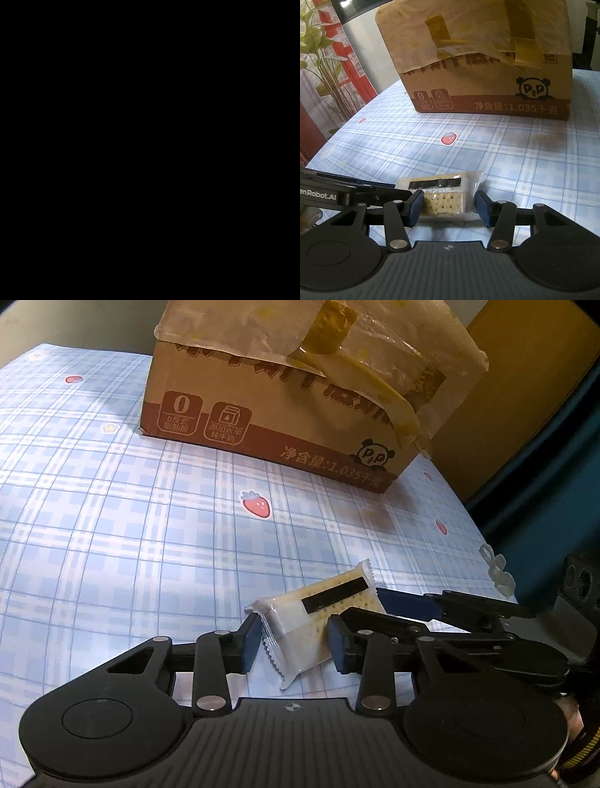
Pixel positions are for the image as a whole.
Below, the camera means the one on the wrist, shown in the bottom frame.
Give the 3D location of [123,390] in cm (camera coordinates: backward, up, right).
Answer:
(-24.4, 19.1, -19.9)

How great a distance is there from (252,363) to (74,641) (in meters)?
0.225

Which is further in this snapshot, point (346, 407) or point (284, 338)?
point (346, 407)

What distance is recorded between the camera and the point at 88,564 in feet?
0.446

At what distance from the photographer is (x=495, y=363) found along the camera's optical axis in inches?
16.63

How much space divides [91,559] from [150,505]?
2.41 inches

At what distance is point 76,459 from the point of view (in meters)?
0.169

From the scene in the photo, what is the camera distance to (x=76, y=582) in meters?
0.127

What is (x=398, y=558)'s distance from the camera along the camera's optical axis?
0.922 ft

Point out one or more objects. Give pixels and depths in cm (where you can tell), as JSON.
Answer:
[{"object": "clear-wrapped cracker packet", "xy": [319, 619]}, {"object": "tall cardboard box", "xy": [285, 413], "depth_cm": 22.9}, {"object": "blue plaid tablecloth", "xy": [113, 526], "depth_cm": 15.8}]

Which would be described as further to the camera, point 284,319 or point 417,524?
point 417,524

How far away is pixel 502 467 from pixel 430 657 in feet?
2.496

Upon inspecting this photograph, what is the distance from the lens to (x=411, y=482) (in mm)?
432

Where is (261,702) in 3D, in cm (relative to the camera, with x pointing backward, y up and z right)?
(-6.1, -3.7, -0.7)

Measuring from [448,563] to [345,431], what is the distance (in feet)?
0.711

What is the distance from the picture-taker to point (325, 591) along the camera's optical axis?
0.586 feet

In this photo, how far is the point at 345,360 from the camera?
18.8 cm

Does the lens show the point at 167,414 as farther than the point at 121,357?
No
